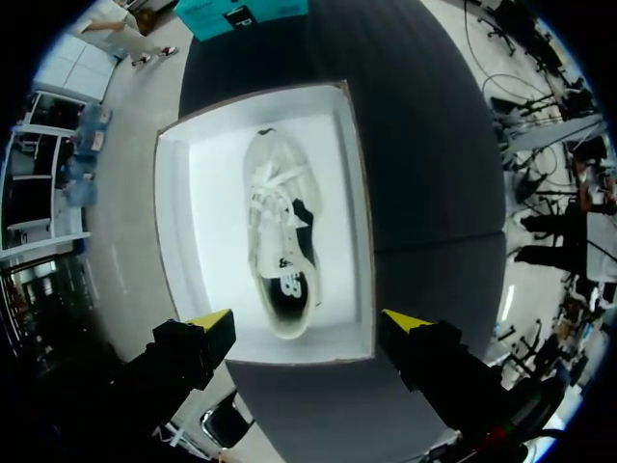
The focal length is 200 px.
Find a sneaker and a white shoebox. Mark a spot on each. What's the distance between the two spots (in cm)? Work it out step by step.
Sneaker: at (283, 198), depth ≈ 24.1 cm
White shoebox: at (202, 224), depth ≈ 33.4 cm
Gap in the image plane ≈ 16.5 cm
Depth gap = 33.4 − 24.1 = 9.3 cm
Distance = √(gap in the image plane² + depth gap²) = √(16.5² + 9.3²) = 18.9 cm
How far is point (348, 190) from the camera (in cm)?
31.4
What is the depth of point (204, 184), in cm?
32.5
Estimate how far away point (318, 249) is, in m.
0.329
